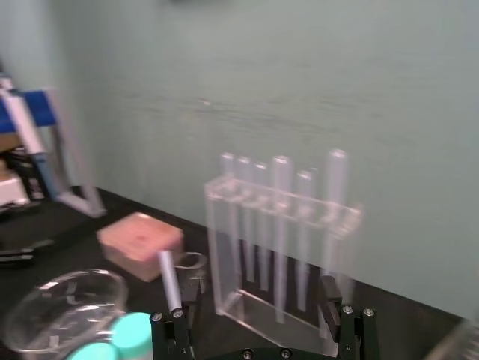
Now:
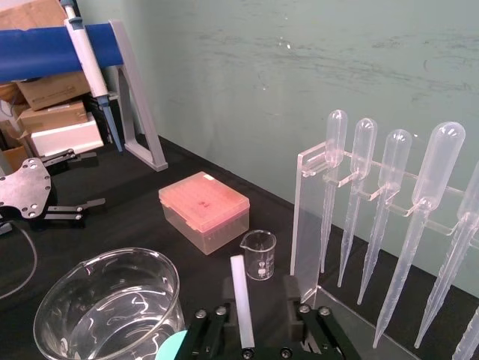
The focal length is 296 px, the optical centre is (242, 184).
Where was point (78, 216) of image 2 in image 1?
[30, 256]
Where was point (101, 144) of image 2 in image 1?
[28, 200]
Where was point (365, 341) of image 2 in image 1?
[276, 322]
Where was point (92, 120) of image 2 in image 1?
[15, 177]
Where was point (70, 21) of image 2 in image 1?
[8, 90]
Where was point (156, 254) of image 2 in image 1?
[106, 272]
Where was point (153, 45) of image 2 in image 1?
[82, 102]
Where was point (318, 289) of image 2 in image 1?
[241, 292]
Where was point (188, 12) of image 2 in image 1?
[116, 75]
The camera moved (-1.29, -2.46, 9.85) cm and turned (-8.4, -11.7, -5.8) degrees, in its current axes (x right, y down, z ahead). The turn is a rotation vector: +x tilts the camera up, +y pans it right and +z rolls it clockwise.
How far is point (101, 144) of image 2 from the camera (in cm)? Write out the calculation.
In image 1: (28, 200)
Lens distortion: small
Corrected for the turn = (28, 200) rotated by (8.4, 11.7, 5.8) degrees = (110, 140)
Shift in x = 110 − 101 = 9 px, too small to triangulate
Depth by eye ≈ 161.5 cm
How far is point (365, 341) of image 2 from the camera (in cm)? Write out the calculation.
In image 1: (276, 322)
Lens distortion: small
Corrected for the turn = (276, 322) rotated by (8.4, 11.7, 5.8) degrees = (324, 282)
Shift in y = 282 − 341 = -59 px
Pixels from centre = 282 − 184 = 98 px
Depth = (focal length × move down − pixels from centre × move ahead) ÷ shift = (296 × (-2.46) − 98 × 9.85) ÷ (-59) = (-728.16 − 965.3) ÷ (-59) = -1693.46 ÷ (-59) = 28.7 cm
